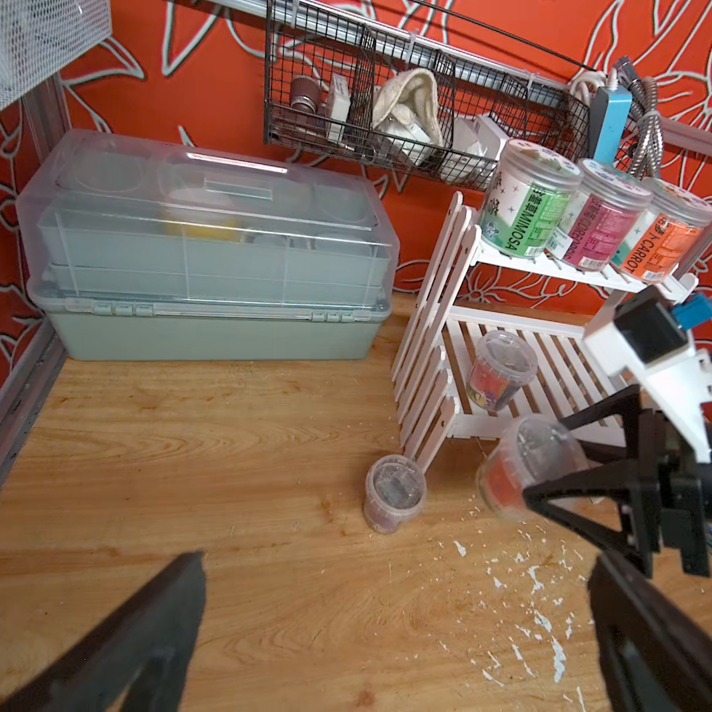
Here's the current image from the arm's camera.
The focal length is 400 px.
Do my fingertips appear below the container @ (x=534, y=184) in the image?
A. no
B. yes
B.
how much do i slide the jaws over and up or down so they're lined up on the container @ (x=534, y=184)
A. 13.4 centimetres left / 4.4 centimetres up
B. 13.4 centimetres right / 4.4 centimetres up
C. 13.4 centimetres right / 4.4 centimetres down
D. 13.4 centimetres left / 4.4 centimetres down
B.
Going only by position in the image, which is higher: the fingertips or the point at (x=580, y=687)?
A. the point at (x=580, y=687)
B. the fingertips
B.
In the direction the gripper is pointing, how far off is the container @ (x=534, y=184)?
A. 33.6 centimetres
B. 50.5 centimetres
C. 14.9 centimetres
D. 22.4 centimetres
A.
